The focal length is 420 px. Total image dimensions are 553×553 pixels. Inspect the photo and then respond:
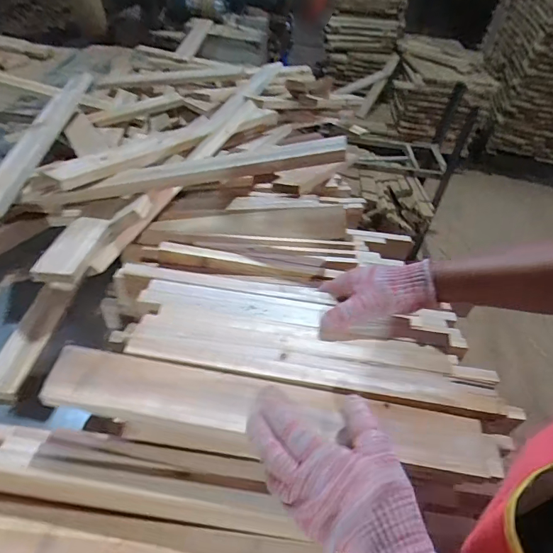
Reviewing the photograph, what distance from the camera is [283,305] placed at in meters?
0.529

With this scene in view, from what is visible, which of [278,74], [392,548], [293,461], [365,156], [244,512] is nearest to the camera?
[392,548]

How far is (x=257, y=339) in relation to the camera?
0.485 m

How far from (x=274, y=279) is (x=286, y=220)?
142 millimetres

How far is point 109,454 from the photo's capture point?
45.5cm

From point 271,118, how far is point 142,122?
549mm

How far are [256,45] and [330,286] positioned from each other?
82.93 inches

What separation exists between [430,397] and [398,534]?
0.164 metres

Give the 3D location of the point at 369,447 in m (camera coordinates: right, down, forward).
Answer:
(0.079, 0.146, 0.359)

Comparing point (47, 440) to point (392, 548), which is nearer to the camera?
point (392, 548)

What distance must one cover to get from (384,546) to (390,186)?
6.432 ft

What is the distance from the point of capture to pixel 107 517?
44.5 centimetres

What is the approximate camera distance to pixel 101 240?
2.124 ft

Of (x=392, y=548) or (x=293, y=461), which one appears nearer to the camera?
(x=392, y=548)

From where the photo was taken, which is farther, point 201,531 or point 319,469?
point 201,531

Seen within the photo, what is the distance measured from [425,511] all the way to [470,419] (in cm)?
12.1

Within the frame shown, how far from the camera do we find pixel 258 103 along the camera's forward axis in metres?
1.061

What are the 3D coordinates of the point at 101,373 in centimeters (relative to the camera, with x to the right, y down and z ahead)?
(-18.2, 10.1, 43.8)

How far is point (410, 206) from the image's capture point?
2.111 meters

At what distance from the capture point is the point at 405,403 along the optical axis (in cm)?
44.7

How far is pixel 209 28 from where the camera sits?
7.001 feet

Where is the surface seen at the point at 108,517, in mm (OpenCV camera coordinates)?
(-177, 254, 446)

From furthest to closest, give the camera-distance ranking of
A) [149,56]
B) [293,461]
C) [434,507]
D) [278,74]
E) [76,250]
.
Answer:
[149,56] → [278,74] → [76,250] → [434,507] → [293,461]
